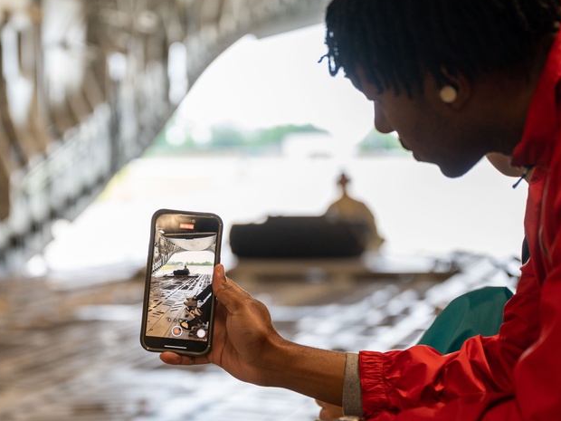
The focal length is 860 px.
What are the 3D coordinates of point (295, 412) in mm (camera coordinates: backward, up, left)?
(-3808, -896, -66)

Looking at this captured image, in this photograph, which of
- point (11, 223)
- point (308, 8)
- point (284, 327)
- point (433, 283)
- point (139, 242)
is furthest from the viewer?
point (308, 8)

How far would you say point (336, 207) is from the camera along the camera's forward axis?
9.56m

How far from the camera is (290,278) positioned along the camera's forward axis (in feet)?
29.9

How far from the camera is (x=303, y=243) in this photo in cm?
945

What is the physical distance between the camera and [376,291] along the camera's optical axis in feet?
25.9

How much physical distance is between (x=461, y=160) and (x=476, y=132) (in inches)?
2.3

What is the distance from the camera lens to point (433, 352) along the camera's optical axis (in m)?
1.35

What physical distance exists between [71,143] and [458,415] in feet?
42.8

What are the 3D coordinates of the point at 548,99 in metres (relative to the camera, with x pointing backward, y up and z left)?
(-1.03, 0.13, -0.31)

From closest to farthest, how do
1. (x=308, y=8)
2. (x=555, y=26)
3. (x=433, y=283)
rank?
(x=555, y=26)
(x=433, y=283)
(x=308, y=8)

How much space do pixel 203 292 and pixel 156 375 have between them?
3.60 m

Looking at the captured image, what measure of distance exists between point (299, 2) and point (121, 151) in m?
10.5

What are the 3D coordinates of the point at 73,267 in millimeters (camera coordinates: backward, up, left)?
(-11415, -763, 2769)

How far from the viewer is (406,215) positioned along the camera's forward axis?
1877 centimetres

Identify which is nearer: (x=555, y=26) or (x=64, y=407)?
(x=555, y=26)

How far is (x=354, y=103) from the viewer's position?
1.42m

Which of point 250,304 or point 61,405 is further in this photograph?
point 61,405

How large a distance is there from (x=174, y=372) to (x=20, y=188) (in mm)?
8187

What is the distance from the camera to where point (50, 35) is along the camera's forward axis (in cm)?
1306

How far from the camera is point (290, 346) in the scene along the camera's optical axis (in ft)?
4.08

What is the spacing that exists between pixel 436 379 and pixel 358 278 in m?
7.63

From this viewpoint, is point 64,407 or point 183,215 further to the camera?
point 64,407
